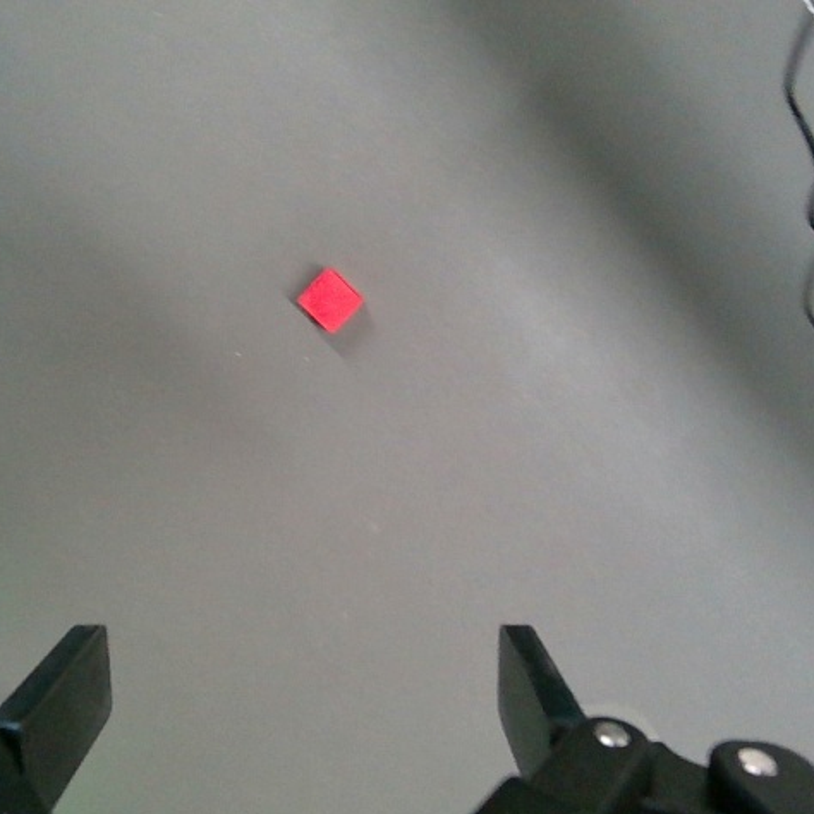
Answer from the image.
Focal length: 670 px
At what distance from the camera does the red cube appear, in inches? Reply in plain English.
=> From the viewpoint of this photo, the red cube is 20.7 in away.
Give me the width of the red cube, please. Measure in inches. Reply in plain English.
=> The physical width of the red cube comes out to 1.5 in.
